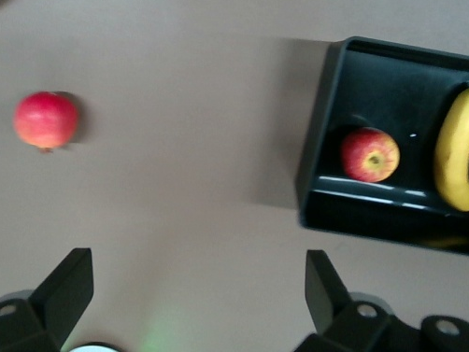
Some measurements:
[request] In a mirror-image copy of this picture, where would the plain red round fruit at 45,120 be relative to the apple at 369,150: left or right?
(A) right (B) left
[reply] (A) right
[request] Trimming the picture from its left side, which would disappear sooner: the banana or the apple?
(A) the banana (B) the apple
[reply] (B) the apple
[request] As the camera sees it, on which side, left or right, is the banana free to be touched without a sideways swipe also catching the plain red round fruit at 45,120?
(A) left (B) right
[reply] (B) right
